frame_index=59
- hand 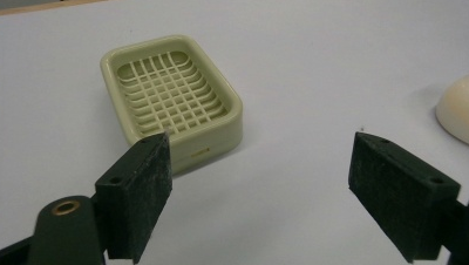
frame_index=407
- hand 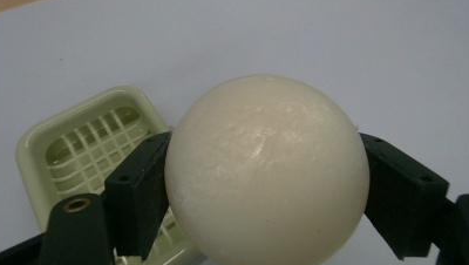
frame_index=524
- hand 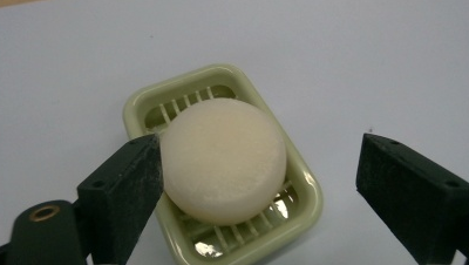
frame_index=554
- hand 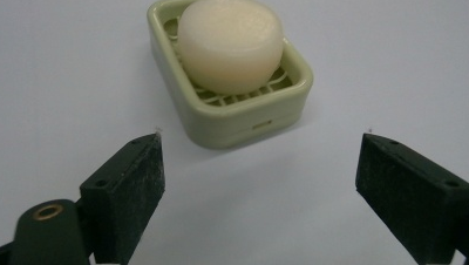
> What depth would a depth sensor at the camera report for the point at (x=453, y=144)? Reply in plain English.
I'd estimate 18.1cm.
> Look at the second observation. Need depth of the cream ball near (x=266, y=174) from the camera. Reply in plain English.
Maybe 6.7cm.
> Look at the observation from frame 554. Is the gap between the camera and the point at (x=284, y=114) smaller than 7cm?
Nope
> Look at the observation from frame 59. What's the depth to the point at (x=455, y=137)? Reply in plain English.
Close to 21.5cm.
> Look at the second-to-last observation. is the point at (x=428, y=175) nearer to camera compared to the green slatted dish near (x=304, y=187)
Yep
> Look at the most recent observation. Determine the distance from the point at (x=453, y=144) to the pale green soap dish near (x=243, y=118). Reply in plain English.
About 15.6cm.
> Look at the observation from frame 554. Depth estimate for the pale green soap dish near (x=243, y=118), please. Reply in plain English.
About 14.8cm from the camera.
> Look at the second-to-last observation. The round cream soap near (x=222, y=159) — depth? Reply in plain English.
12.4cm or so.
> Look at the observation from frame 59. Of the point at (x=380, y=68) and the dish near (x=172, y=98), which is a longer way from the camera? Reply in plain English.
The point at (x=380, y=68) is farther.
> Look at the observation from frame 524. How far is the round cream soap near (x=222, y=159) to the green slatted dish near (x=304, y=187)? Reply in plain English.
approx 5.1cm
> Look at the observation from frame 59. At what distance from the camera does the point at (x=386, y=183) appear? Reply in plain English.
It's 7.9cm away.
